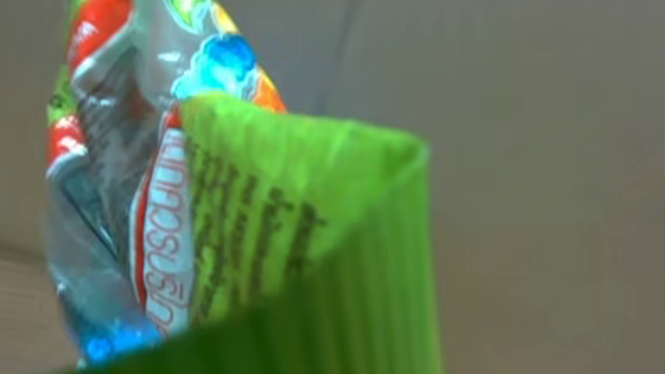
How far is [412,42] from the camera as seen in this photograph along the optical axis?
25.8cm

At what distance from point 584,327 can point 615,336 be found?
2.0 centimetres

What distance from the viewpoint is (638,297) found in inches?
13.62

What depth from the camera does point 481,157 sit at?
11.57 inches

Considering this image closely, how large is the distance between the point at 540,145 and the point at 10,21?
0.279 metres

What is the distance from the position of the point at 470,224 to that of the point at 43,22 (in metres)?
0.257

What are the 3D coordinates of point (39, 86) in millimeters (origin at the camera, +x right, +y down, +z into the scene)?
(-165, -57, 294)

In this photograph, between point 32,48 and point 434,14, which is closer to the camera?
point 434,14

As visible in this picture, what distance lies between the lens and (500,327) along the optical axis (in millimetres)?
378

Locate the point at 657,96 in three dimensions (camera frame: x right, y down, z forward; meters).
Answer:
(0.146, -0.041, 0.265)

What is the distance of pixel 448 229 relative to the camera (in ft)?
1.075

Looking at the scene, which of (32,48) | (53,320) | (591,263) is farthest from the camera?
(53,320)

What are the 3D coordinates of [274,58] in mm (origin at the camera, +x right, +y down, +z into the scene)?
(-29, -63, 269)

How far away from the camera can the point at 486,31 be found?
252 mm

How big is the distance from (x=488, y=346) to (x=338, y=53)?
0.241 metres

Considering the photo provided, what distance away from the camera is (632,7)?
0.241m

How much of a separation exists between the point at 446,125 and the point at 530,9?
0.066 metres

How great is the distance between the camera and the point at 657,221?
12.16 inches

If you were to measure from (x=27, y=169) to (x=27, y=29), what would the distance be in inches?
4.01

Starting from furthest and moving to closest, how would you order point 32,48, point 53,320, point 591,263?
1. point 53,320
2. point 591,263
3. point 32,48

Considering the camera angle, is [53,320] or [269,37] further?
[53,320]

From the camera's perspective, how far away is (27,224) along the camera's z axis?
368mm
